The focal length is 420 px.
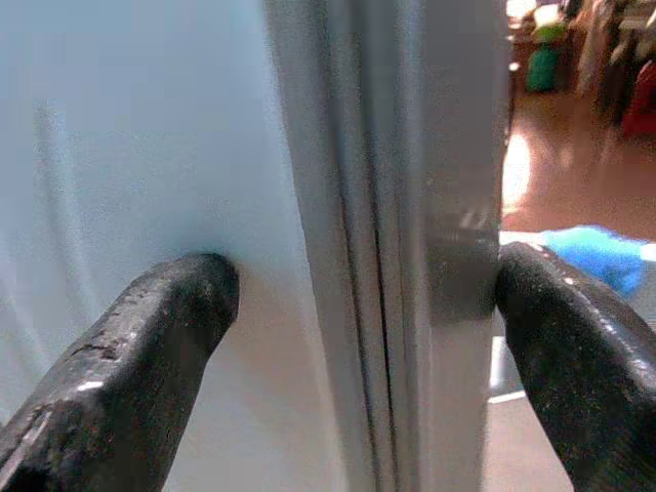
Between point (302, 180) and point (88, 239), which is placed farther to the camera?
point (88, 239)

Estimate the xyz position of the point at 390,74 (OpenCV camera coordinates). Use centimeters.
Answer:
(1.2, -3.1, 7.5)

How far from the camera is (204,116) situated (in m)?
0.08

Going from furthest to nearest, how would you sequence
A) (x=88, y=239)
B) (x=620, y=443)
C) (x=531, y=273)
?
(x=88, y=239) > (x=531, y=273) > (x=620, y=443)

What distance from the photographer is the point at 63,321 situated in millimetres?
125

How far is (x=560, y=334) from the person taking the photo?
0.07 meters

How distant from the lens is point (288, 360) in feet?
0.35

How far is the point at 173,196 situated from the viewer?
0.309 ft

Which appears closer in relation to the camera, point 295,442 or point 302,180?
point 302,180

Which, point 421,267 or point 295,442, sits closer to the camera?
point 421,267

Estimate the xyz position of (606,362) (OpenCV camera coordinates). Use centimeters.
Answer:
(4.2, 1.8, 6.1)

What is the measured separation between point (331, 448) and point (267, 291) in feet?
0.17

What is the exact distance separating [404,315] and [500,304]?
0.02 metres

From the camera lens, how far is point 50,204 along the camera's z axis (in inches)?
4.26

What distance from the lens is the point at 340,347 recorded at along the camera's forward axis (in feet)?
0.33

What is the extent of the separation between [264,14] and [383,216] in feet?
0.14

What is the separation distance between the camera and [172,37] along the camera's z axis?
0.264 ft

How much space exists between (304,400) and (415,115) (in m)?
0.08

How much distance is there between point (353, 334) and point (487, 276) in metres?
0.04

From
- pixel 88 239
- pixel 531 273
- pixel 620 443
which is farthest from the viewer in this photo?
pixel 88 239

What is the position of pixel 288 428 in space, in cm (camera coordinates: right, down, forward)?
(-1.1, 5.3, 11.8)

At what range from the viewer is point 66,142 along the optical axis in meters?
0.10
